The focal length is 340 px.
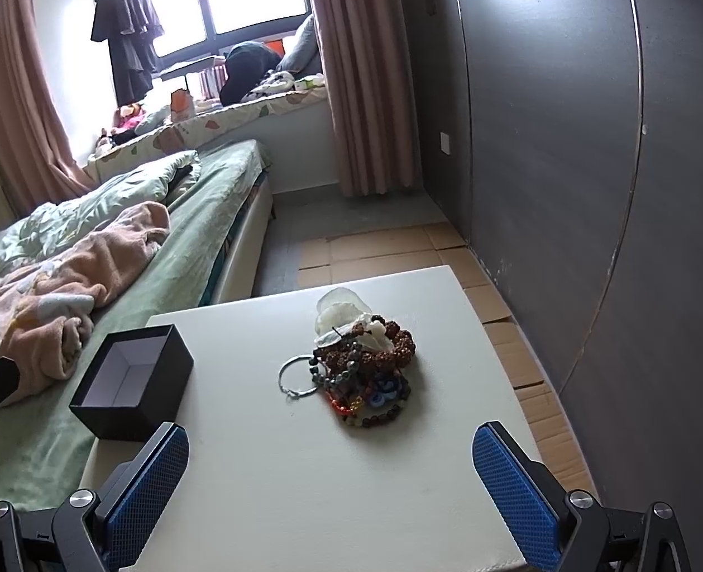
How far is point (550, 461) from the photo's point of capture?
0.588 metres

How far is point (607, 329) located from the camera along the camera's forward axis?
1.741 feet

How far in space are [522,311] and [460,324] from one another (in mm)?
678

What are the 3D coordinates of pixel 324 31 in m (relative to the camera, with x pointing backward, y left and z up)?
(-1.255, 0.096, 1.174)

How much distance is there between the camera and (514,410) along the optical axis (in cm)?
25.9

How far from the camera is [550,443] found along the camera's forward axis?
0.626 metres

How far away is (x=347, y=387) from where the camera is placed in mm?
305

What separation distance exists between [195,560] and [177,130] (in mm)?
1939

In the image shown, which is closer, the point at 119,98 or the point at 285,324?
the point at 285,324

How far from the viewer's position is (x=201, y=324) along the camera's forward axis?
42.4 centimetres

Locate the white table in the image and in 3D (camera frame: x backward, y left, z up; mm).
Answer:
(324, 530), at (-202, 17, -175)

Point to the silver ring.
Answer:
(299, 374)

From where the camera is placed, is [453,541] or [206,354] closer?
[453,541]

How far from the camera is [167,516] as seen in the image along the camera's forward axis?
0.211 meters

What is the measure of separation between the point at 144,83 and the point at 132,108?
1.321ft

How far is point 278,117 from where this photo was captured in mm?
1616

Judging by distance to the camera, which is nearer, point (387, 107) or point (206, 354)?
point (206, 354)

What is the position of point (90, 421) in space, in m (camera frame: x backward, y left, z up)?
(-0.256, 0.266, -0.130)

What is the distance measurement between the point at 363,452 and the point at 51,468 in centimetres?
36.5
